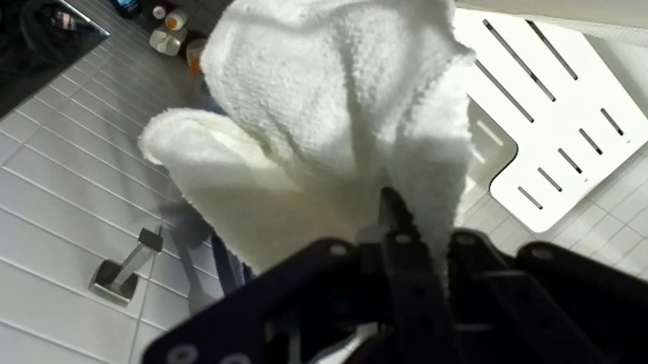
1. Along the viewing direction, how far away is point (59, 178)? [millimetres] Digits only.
638
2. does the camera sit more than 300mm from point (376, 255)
No
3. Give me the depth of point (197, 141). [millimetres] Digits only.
188
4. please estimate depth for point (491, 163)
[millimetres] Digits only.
1750
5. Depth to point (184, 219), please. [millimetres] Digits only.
787
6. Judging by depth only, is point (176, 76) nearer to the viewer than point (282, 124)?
No
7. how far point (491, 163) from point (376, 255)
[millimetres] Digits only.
1747
